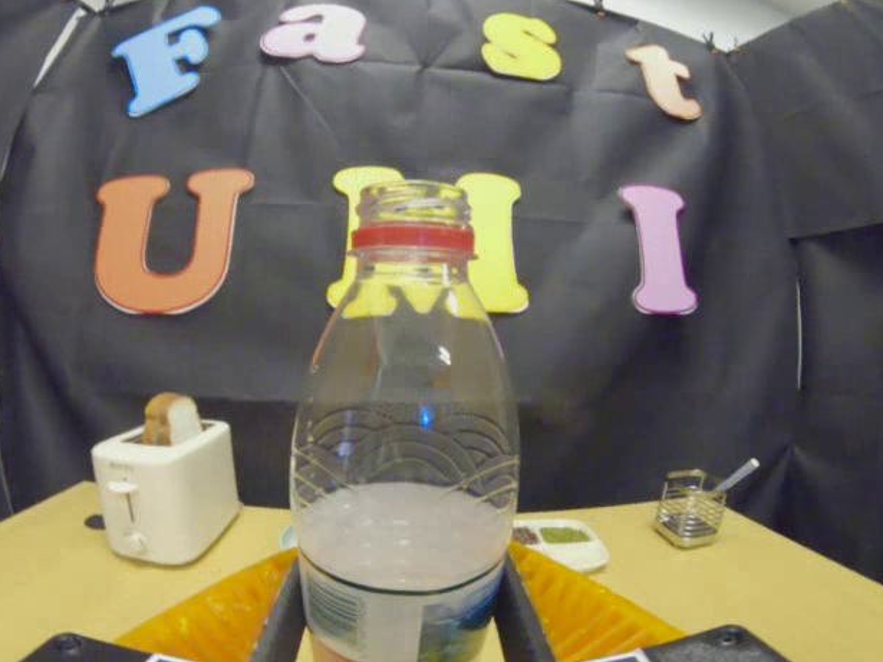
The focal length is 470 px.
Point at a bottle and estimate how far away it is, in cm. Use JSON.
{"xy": [404, 427], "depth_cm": 9.7}
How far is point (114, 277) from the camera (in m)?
0.728
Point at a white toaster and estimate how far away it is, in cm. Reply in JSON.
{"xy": [168, 484], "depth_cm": 46.0}
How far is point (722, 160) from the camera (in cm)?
82.3
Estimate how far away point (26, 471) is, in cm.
73.1
